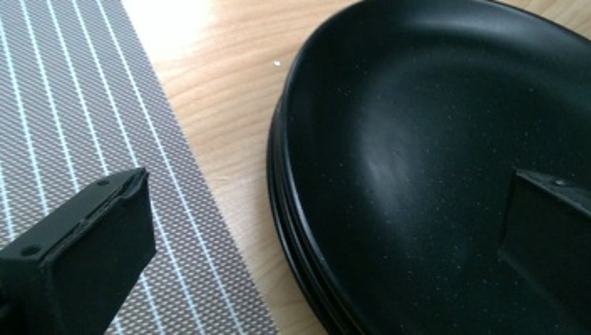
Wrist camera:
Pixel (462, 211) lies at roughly 16.2 cm from the camera.
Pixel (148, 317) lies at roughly 13.3 cm from the camera.
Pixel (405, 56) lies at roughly 18.8 cm from the camera.
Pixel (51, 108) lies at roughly 16.7 cm from the camera.
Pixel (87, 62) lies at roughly 18.5 cm from the camera.
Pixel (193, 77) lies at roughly 19.5 cm from the camera.
